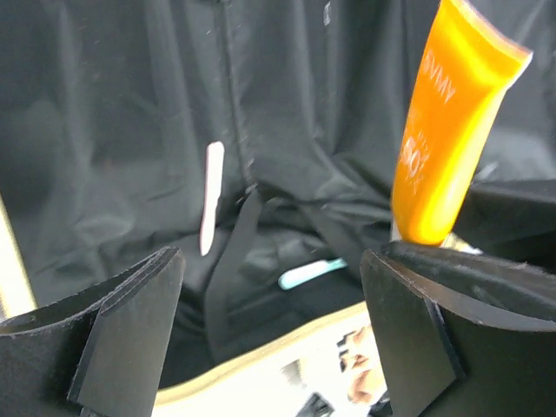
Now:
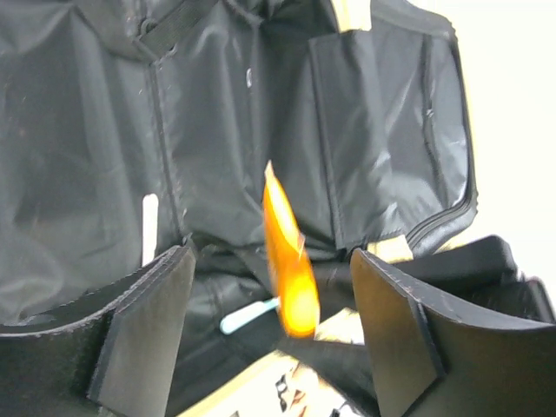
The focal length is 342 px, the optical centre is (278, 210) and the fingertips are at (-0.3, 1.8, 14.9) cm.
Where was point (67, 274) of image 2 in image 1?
[136, 216]
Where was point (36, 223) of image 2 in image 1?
[109, 165]
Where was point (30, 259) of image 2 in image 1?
[104, 199]
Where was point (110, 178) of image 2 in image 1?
[176, 123]
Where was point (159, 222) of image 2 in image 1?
[224, 171]
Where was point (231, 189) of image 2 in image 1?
[300, 140]
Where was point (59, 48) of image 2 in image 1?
out of view
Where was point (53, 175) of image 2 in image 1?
[123, 119]
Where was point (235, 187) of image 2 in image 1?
[305, 138]
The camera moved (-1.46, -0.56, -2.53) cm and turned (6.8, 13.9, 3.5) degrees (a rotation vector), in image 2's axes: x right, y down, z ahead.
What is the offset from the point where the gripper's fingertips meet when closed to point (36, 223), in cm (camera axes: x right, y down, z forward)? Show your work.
Same point in image 1: (109, 165)
Lens distortion: small
Corrected for the turn = (109, 165) rotated by (-6.8, -13.9, -3.5) degrees = (-11, 217)
Disparity in x = -11 - 36 = -47 px
Pixels from centre = -11 - 278 = -289 px
Depth = (focal length * move right - pixels from centre * move ahead) / disparity = (342 * (-1.46) - (-289) * (-2.53)) / (-47) = (-499.32 - 731.17) / (-47) = -1230.49 / (-47) = 26.2 cm
Right of the camera ~ -18.8 cm
Down from the camera ~ 1.0 cm
Offset = (right, down, depth) - fingertips = (-18.8, 1.0, 26.2) - (-0.3, 1.8, 14.9) = (-18.5, -0.8, 11.3) cm
Would closing now pinch that exact spot? no
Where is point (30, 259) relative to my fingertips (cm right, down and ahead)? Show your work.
Same point in image 1: (104, 199)
Lens distortion: small
Corrected for the turn = (104, 199) rotated by (-6.8, -13.9, -3.5) degrees = (-18, 257)
Disparity in x = -18 - 30 = -48 px
Pixels from centre = -18 - 278 = -296 px
Depth = (focal length * move right - pixels from centre * move ahead) / disparity = (342 * (-1.46) - (-296) * (-2.53)) / (-48) = (-499.32 - 748.88) / (-48) = -1248.2 / (-48) = 26.0 cm
Right of the camera ~ -19.1 cm
Down from the camera ~ 3.8 cm
Offset = (right, down, depth) - fingertips = (-19.1, 3.8, 26.0) - (-0.3, 1.8, 14.9) = (-18.8, 2.0, 11.1) cm
Would closing now pinch that exact spot? no
